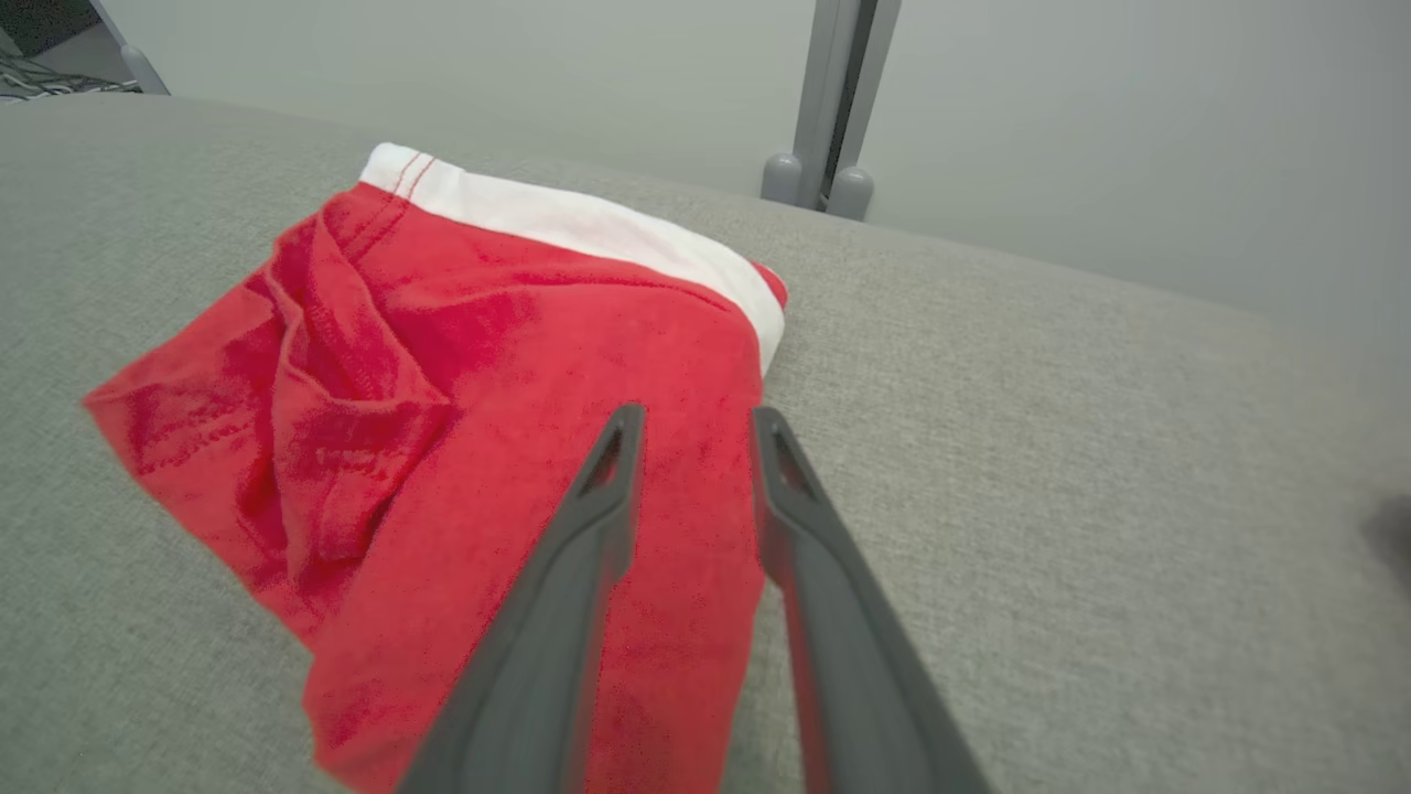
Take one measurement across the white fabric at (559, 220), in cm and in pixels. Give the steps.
Real size ≈ 15.2 cm
Edges: (399, 145), (783, 326)
Size in the image = √((783 - 399)² + (326 - 145)²) = 425 px
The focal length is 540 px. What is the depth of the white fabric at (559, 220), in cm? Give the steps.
Distance = focal length × real size / size in the image = 540 × 15.2 / 425 = 19.3 cm
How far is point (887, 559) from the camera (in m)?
0.15
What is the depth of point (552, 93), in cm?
56.8
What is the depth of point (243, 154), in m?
0.30
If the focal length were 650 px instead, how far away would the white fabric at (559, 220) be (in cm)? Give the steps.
Distance = focal length × real size / size in the image = 650 × 15.2 / 425 = 23.2 cm
